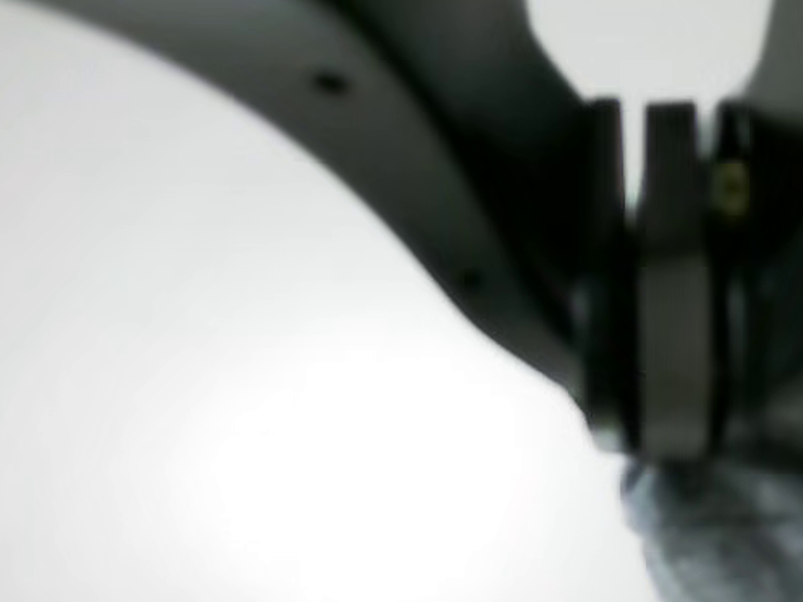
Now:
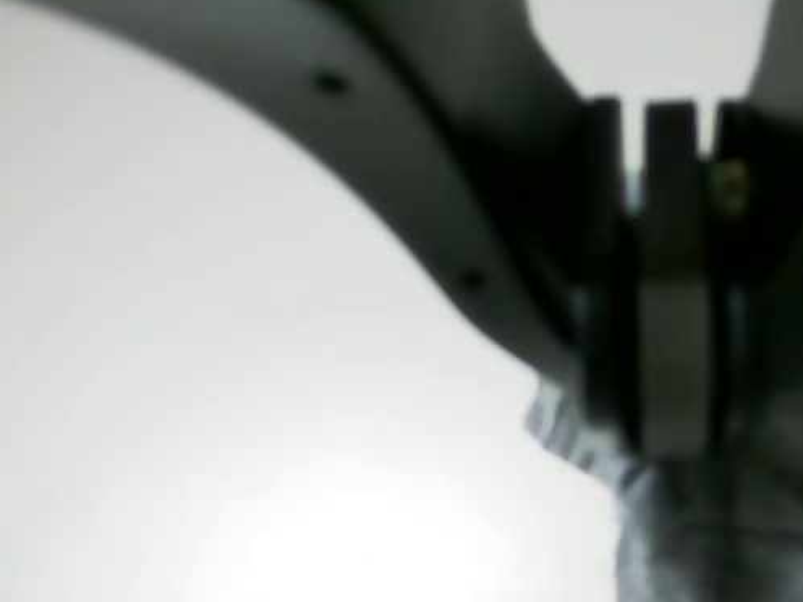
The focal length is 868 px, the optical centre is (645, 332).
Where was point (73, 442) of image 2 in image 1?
[154, 273]
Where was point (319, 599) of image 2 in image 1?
[429, 377]
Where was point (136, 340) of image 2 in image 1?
[195, 172]
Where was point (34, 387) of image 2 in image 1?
[100, 228]
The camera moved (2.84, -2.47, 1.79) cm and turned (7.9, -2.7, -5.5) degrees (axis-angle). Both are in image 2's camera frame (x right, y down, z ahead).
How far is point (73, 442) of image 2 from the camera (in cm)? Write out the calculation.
Same point in image 1: (154, 273)
Lens distortion: too large to triangulate
Depth by eye ≈ 24.5 cm
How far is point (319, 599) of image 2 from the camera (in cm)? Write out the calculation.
Same point in image 1: (429, 377)
Lens distortion: small
Corrected for the turn = (429, 377) rotated by (-7.9, 2.7, 5.5) degrees = (460, 478)
Disparity in x = 460 - 319 = 141 px
Pixels from centre = 460 - 645 = -185 px
Depth = (focal length × move right - pixels from centre × move ahead) / disparity = (868 × 2.84 - (-185) × 1.79) / 141 = (2465.12 - (-331.15)) / 141 = 2796.27 / 141 = 19.8 cm
